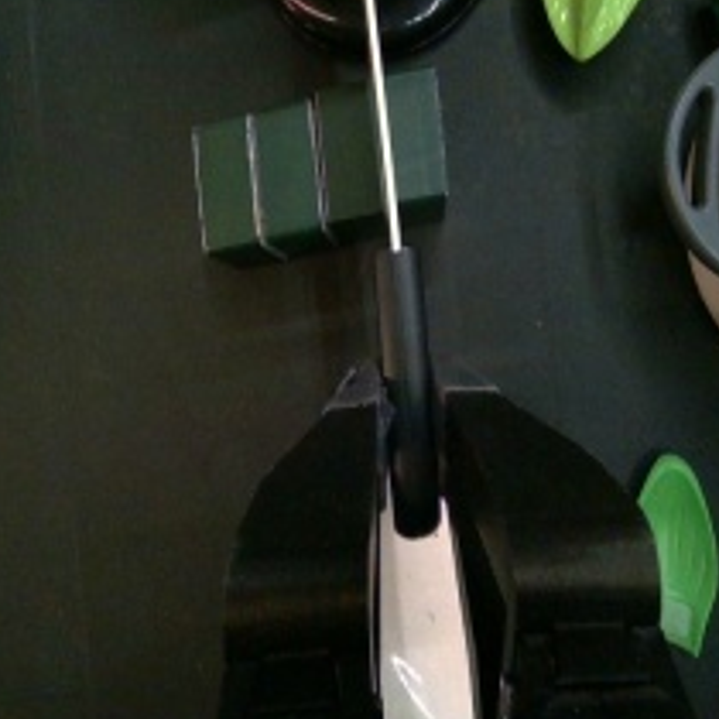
What depth does the camera see the spot at pixel <224, 190> at (mm)?
The camera is 203 mm from the spot at pixel <224, 190>.
What depth does the camera see the spot at pixel <491, 268> at (mm)?
The camera is 229 mm from the spot at pixel <491, 268>.
What depth does the camera see the spot at pixel <535, 323> at (mm)?
The camera is 227 mm from the spot at pixel <535, 323>.
What depth does the camera see the spot at pixel <621, 279> at (mm)?
The camera is 222 mm from the spot at pixel <621, 279>.
What depth does the camera see the spot at pixel <224, 467> at (mm)?
The camera is 245 mm from the spot at pixel <224, 467>.
What depth does the camera see the spot at pixel <535, 148> at (mm)?
The camera is 227 mm from the spot at pixel <535, 148>.
